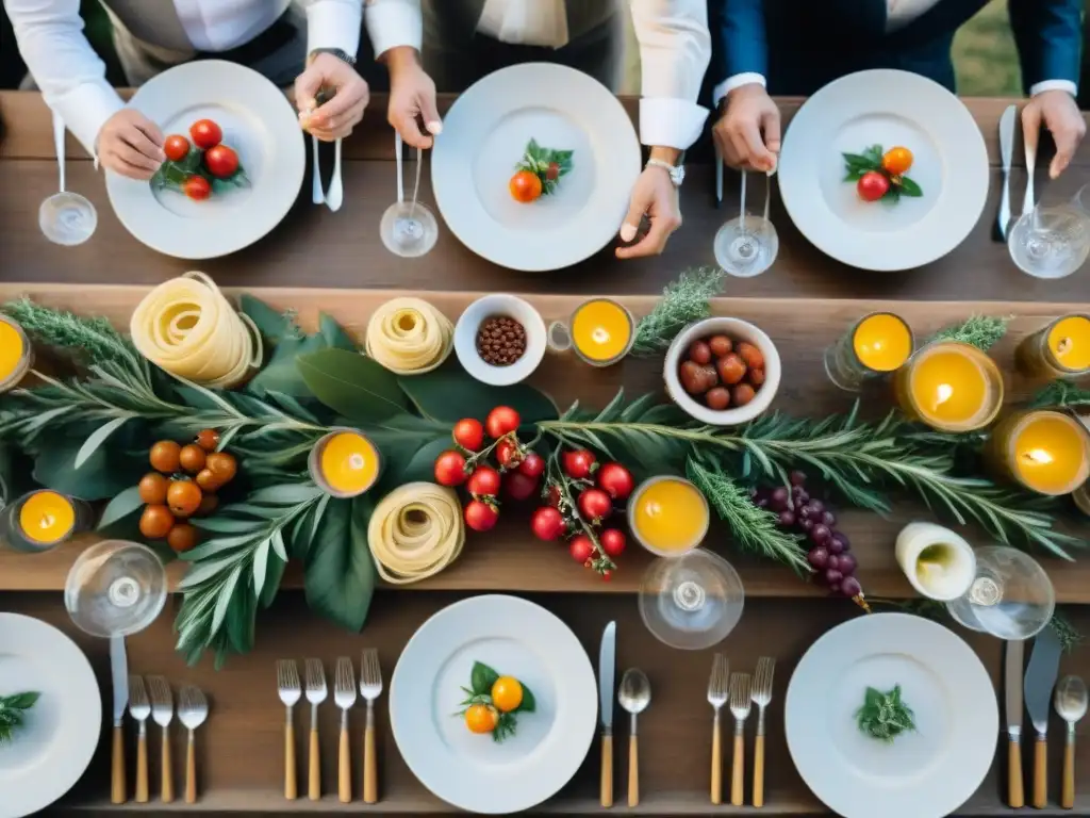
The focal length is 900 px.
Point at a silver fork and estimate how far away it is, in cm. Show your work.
Location: (368, 735)
Opposite edges: (369, 803), (370, 648)
Apparent span = sqrt((370 - 369)^2 + (803 - 648)^2) = 155 px
Actual span ≈ 19.7 cm
Distance = focal length * actual span / apparent span = 900 * 19.7 / 155 = 114.4 cm
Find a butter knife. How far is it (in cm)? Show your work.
Location: (119, 715)
Opposite edges: (119, 636), (119, 802)
Apparent span = 802 - 636 = 166 px
Actual span ≈ 20.9 cm
Distance = focal length * actual span / apparent span = 900 * 20.9 / 166 = 113.3 cm
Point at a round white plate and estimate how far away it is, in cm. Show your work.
Location: (888, 128)
Opposite edges: (780, 151), (986, 186)
Apparent span = sqrt((986 - 780)^2 + (186 - 151)^2) = 209 px
Actual span ≈ 28.4 cm
Distance = focal length * actual span / apparent span = 900 * 28.4 / 209 = 122.3 cm
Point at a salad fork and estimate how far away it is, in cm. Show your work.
Location: (717, 702)
Opposite edges: (715, 803), (720, 653)
Apparent span = sqrt((720 - 715)^2 + (803 - 653)^2) = 150 px
Actual span ≈ 19.2 cm
Distance = focal length * actual span / apparent span = 900 * 19.2 / 150 = 115.2 cm
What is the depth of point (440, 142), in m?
1.216
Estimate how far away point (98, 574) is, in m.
1.048
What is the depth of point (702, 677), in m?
1.165
